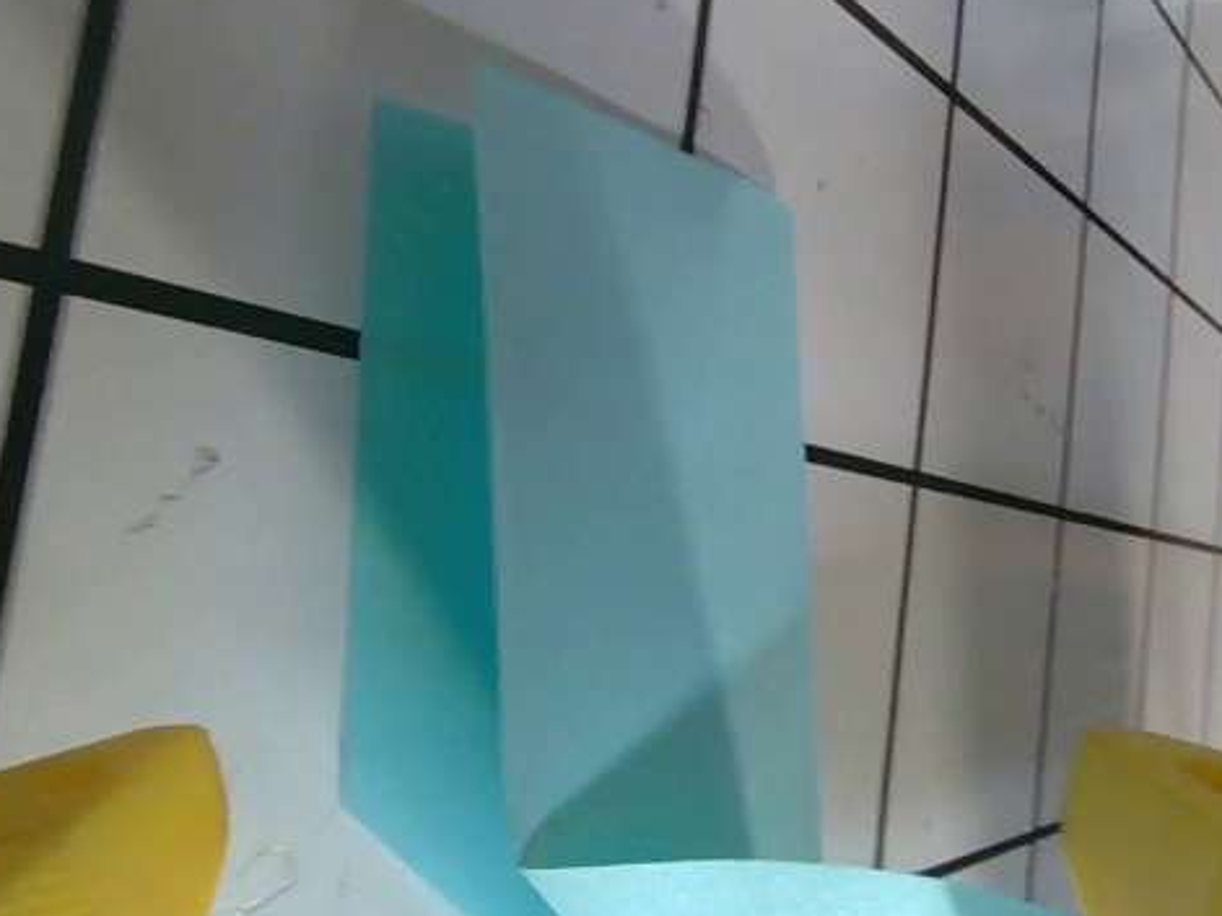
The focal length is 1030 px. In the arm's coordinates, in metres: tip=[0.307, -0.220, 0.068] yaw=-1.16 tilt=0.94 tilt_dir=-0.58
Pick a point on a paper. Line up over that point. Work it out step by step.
Paper: at (582, 725)
Spot straight below the gripper: (299, 670)
Error right in the image: about 0.050 m
Error up in the image: about -0.018 m
Image right, in the arm's axes = (cos(yaw), sin(yaw)) = (cos(-1.16), sin(-1.16)) = (0.399, -0.917)
Image up, in the arm's axes = (-sin(yaw), cos(yaw)) = (0.917, 0.399)
Move = error right * image right + error up * image up = 0.050 * (0.399, -0.917) + (-0.018) * (0.917, 0.399) = (0.003, -0.053) m
New position = tip + move = (0.307, -0.220) + (0.003, -0.053) = (0.310, -0.273) m
Length of the move = sqrt(0.003^2 + (-0.053)^2) = 0.053 m
Lined up before moving (within 0.02 m)? 0.053 >= 0.02, so no
